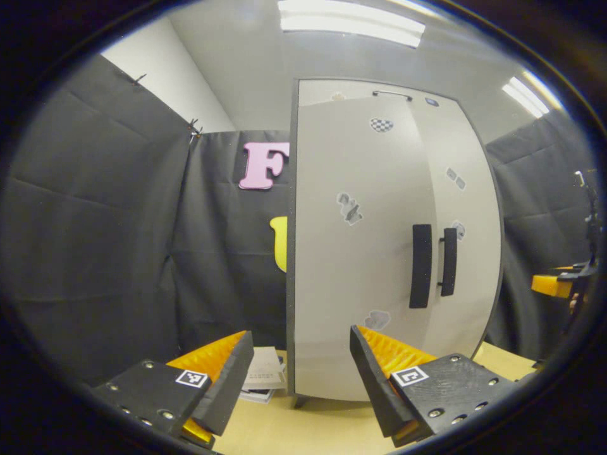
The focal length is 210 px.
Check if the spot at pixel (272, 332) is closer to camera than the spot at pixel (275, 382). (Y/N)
N

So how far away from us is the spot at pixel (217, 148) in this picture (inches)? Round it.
30 inches

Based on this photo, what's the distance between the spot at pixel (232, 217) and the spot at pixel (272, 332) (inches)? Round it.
20 inches

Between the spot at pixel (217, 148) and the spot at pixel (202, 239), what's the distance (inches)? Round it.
18 inches

